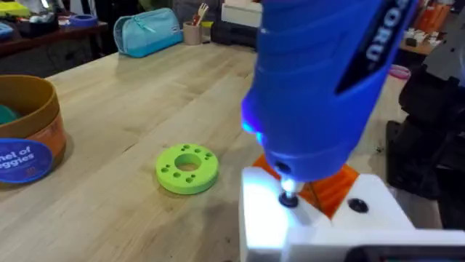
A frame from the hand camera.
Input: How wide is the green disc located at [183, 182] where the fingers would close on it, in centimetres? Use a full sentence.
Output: The green disc located at [183, 182] is approximately 8.5 centimetres in width.
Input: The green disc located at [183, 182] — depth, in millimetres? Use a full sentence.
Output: The z-distance from the camera to the green disc located at [183, 182] is 350 millimetres.
